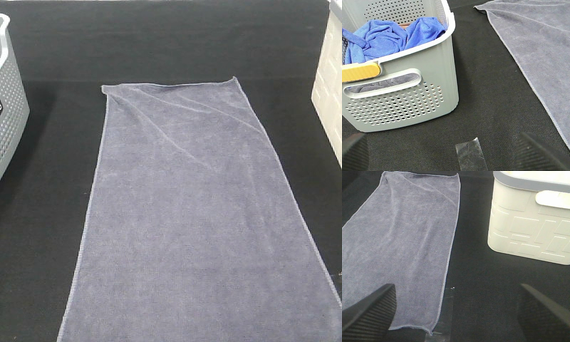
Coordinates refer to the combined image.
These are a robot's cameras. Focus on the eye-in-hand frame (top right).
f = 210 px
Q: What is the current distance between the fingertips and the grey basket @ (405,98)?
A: roughly 26 centimeters
